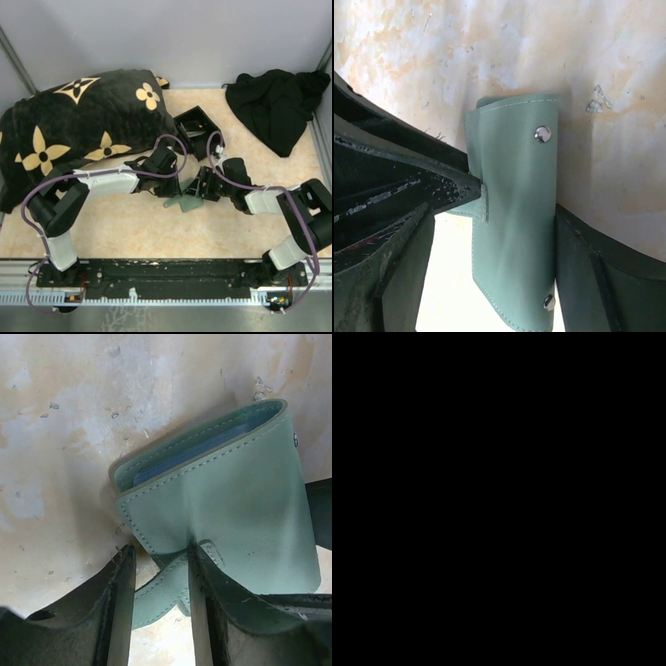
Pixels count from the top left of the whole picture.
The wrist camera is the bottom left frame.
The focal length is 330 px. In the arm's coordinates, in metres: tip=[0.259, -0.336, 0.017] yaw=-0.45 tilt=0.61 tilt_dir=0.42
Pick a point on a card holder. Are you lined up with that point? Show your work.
Card holder: at (227, 504)
Where the gripper would land if lowered straight down: (160, 553)
Error right in the image: about 0.025 m
Error up in the image: about 0.026 m
Image right, in the arm's axes = (cos(yaw), sin(yaw)) = (cos(-0.45), sin(-0.45)) = (0.900, -0.435)
Image up, in the arm's axes = (-sin(yaw), cos(yaw)) = (0.435, 0.900)
Move = error right * image right + error up * image up = 0.025 * (0.900, -0.435) + 0.026 * (0.435, 0.900) = (0.034, 0.013) m
New position = tip + move = (0.259, -0.336) + (0.034, 0.013) = (0.293, -0.323) m
Distance to move = sqrt(0.034^2 + 0.013^2) = 0.036 m
Lined up (within 0.02 m)? 0.036 >= 0.02, so no
